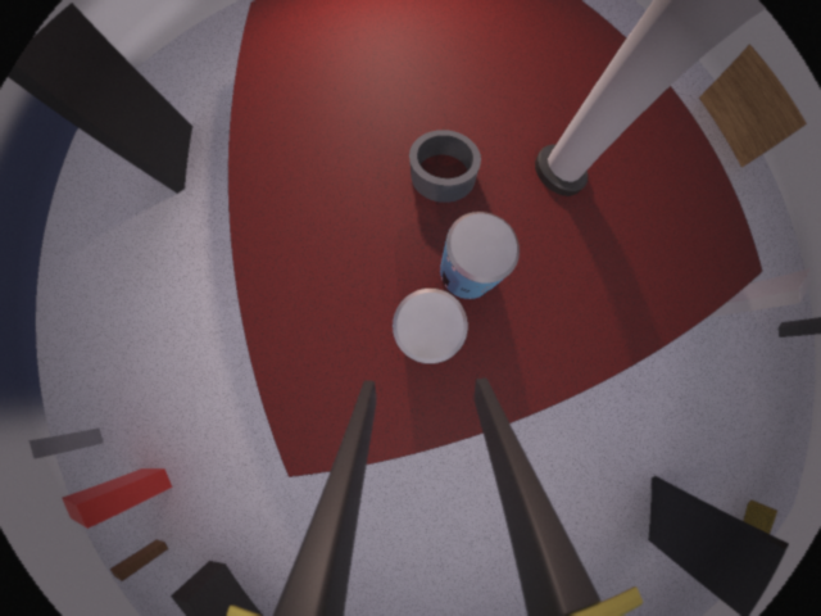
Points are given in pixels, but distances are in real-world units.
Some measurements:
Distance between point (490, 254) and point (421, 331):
99 mm
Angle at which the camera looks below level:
83°
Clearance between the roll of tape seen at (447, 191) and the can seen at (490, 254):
68 mm
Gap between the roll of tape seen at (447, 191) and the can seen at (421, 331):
148 mm
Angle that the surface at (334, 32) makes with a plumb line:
90°
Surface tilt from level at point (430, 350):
0°
